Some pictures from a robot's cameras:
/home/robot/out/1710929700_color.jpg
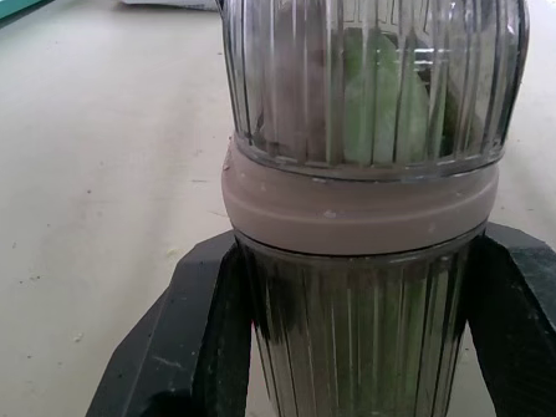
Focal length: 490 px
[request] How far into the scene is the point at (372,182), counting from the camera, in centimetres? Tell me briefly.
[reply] I'd say 6.4cm.
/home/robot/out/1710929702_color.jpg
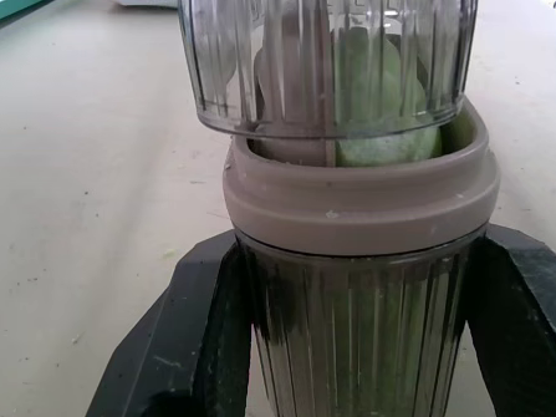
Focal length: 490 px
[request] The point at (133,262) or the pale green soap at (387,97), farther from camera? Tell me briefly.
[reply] The point at (133,262) lies farther out.
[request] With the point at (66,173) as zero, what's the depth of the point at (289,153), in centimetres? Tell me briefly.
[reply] -15.0cm, approximately.
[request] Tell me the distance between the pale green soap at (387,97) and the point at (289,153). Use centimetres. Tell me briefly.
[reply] Just about 1.6cm.
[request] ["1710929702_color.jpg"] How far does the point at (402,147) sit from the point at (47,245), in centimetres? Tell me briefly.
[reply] Best guess: 15.4cm.
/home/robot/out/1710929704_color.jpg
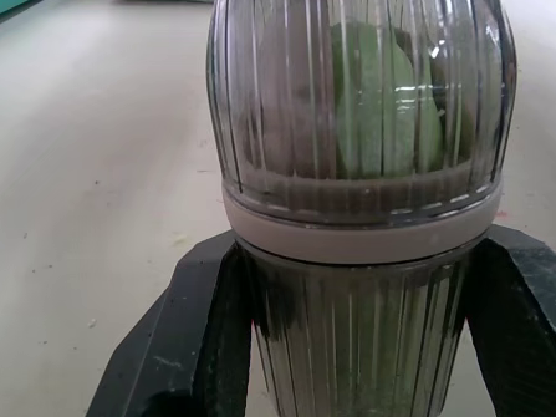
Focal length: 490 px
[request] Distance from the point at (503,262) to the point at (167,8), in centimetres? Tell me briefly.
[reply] About 37.9cm, straight-line.
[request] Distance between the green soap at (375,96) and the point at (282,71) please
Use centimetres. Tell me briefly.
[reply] 1.2cm
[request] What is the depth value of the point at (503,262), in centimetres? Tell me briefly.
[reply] Around 7.1cm.
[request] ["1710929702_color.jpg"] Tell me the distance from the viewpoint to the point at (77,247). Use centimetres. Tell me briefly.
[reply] I'd say 18.1cm.
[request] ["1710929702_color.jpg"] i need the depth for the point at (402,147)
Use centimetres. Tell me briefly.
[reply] The point at (402,147) sits about 6.8cm away.
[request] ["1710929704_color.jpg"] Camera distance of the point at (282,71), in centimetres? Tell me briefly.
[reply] I'd say 6.3cm.
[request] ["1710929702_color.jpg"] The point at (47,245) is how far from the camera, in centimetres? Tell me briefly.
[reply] The point at (47,245) sits about 18.3cm away.
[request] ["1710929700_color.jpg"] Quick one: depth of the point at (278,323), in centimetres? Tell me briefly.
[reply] 8.3cm, roughly.
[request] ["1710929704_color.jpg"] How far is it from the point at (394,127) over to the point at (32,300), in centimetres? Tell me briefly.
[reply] 14.6cm or so.
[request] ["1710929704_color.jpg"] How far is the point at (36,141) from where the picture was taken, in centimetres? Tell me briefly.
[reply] Depth: 24.2cm.
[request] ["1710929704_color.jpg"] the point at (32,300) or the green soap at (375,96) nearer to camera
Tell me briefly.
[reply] It looks like the green soap at (375,96) is nearer.
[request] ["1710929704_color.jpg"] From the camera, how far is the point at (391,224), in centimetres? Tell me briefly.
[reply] Maybe 6.4cm.
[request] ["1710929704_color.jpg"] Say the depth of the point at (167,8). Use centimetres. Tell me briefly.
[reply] Roughly 39.0cm.
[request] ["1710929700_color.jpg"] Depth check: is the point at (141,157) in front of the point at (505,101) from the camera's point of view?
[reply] No.
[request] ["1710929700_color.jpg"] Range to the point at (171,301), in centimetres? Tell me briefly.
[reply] 6.8cm or so.
